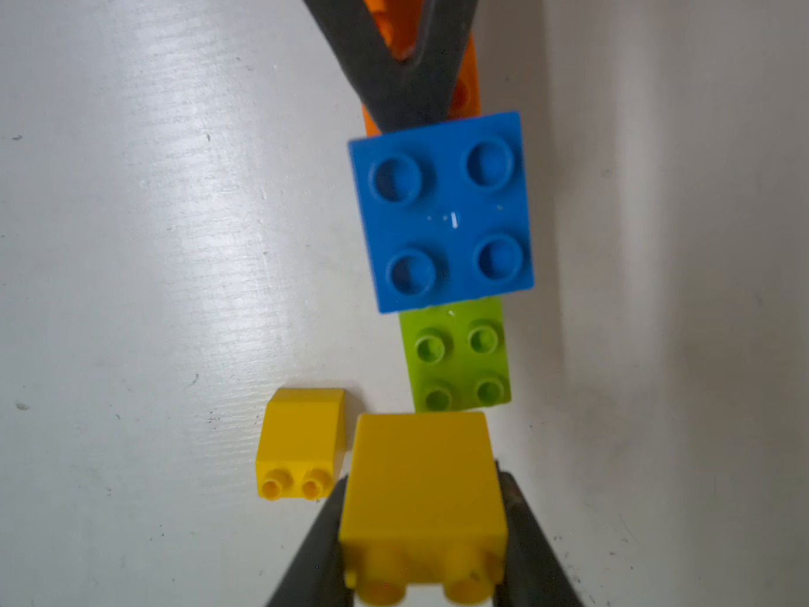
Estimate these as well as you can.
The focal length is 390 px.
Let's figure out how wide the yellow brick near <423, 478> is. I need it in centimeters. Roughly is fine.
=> Around 3 centimeters, I'd say.
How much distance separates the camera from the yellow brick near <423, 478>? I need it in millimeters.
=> 83 millimeters.
